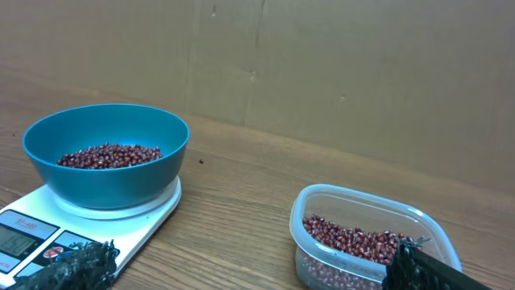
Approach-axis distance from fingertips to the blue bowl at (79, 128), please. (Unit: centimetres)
26.7 cm

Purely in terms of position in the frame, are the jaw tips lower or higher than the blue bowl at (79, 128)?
lower

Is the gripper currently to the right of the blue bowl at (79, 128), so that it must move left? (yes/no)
yes

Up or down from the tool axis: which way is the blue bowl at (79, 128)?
down

